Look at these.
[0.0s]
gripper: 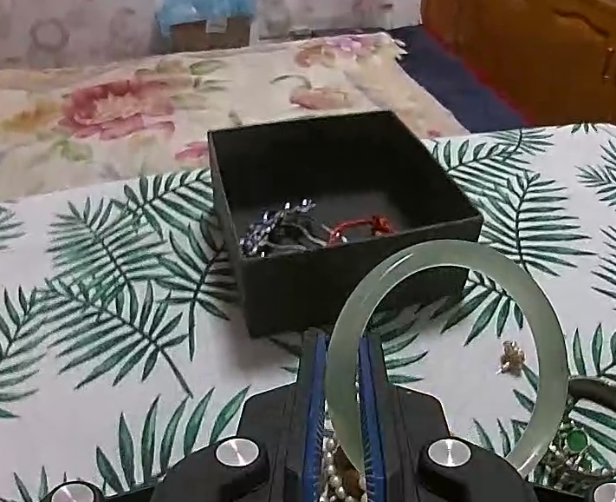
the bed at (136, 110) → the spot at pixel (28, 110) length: 280 mm
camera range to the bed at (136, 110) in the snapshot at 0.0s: 1111 mm
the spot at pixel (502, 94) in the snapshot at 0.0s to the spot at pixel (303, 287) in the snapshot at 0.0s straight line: 1850 mm
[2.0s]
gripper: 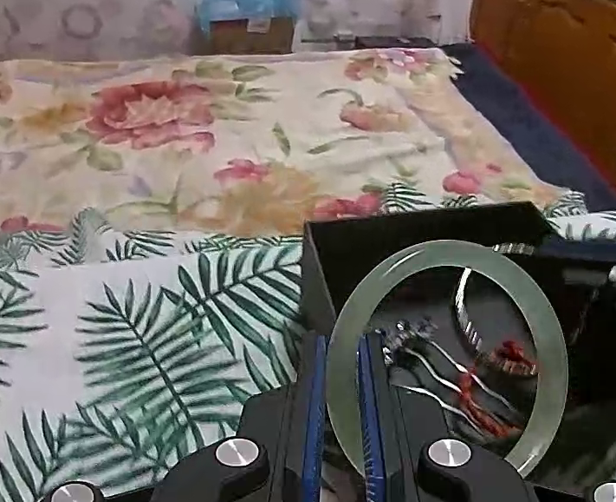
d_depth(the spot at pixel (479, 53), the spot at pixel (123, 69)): 195 mm
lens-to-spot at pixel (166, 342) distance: 262 mm
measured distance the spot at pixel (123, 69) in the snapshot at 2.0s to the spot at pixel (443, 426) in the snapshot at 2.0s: 1288 mm
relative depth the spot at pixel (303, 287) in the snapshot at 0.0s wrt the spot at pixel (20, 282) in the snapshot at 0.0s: -42 mm
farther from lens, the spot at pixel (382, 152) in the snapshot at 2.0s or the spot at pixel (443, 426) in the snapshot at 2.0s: The spot at pixel (382, 152) in the snapshot at 2.0s
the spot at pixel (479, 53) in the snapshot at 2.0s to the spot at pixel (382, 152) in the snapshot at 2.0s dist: 653 mm
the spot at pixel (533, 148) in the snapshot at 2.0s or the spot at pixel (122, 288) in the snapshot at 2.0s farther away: The spot at pixel (533, 148) in the snapshot at 2.0s
